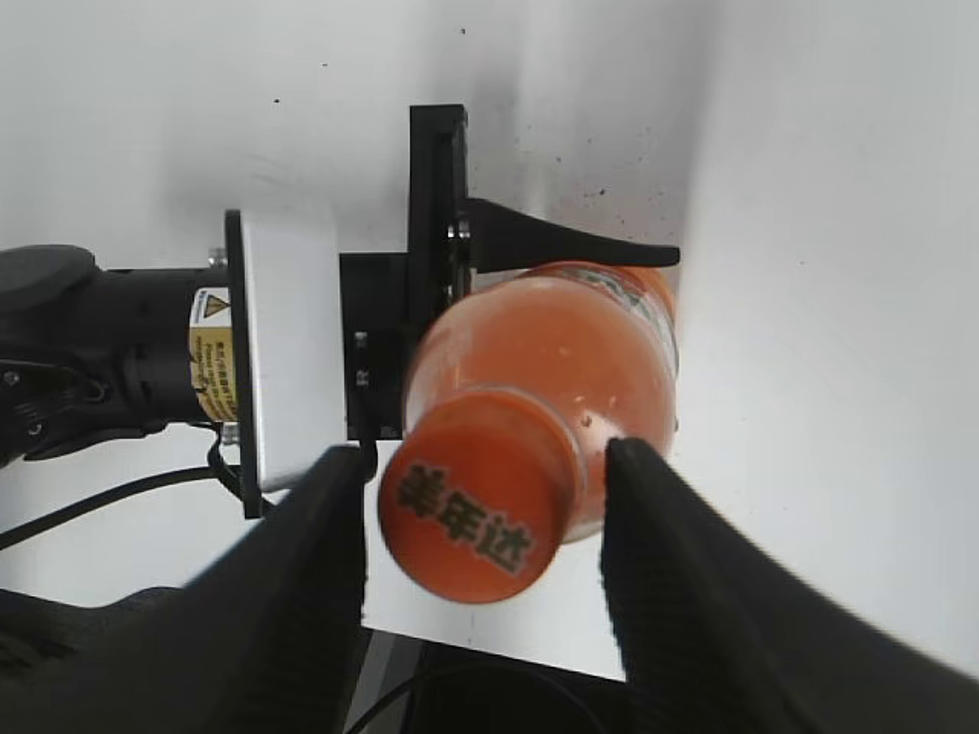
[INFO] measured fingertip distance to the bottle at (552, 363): 2.5 cm
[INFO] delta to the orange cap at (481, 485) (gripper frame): 0.1 cm left, 1.2 cm up, 1.4 cm back
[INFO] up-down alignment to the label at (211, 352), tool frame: 2.4 cm down
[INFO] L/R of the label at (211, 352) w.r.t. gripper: left
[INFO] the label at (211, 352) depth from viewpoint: 22.7 cm
